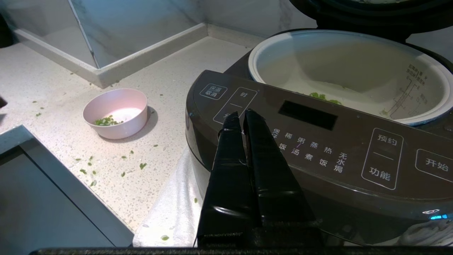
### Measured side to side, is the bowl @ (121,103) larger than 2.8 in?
yes

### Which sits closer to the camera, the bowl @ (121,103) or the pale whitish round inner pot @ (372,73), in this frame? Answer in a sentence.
Between the pale whitish round inner pot @ (372,73) and the bowl @ (121,103), the nearer to the camera turns out to be the pale whitish round inner pot.

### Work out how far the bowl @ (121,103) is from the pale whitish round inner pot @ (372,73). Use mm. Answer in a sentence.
The straight-line distance between the bowl @ (121,103) and the pale whitish round inner pot @ (372,73) is 480 mm.

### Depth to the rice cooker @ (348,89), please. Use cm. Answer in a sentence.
The camera is separated from the rice cooker @ (348,89) by 40.5 cm.

